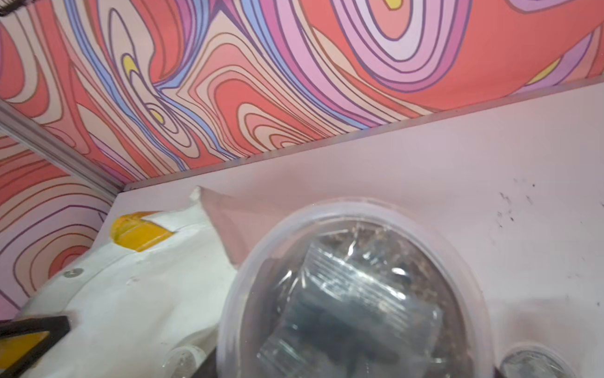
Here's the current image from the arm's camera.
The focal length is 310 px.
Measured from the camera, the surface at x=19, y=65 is 24.4 inches away.
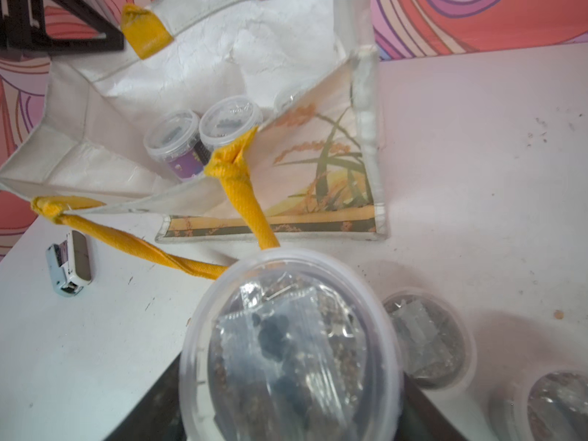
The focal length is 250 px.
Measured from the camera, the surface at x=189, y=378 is 3.0 inches away.
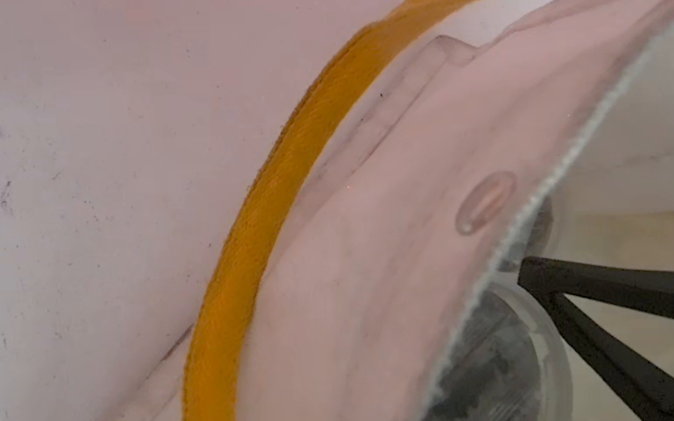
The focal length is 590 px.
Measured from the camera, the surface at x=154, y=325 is 11.1 inches away.
